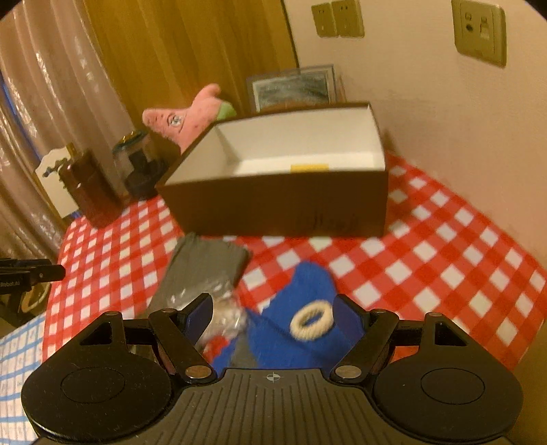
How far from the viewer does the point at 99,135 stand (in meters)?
1.172

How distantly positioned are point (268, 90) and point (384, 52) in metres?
0.300

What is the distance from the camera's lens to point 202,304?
110 mm

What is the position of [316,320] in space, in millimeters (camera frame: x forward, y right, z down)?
(280, 49, 96)

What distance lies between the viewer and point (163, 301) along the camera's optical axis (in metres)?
0.358

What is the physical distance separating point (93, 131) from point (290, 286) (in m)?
1.508

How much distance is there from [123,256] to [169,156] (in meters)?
0.338

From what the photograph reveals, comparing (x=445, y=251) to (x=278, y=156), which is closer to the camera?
(x=445, y=251)

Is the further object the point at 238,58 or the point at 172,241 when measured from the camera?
the point at 238,58

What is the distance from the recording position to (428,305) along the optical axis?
0.851 feet

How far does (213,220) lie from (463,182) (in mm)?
432

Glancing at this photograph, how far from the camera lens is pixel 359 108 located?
428 mm

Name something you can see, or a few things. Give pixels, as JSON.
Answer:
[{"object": "small yellow slip", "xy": [309, 167]}]

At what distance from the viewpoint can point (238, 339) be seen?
0.290 metres

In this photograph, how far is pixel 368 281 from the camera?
30.7 cm

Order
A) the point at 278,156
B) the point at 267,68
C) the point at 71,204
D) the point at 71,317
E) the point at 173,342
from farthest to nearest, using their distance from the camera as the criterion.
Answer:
the point at 71,204, the point at 267,68, the point at 278,156, the point at 71,317, the point at 173,342

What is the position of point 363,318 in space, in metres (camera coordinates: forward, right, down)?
(0.092, 0.035, 0.032)

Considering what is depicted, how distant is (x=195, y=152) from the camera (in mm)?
468
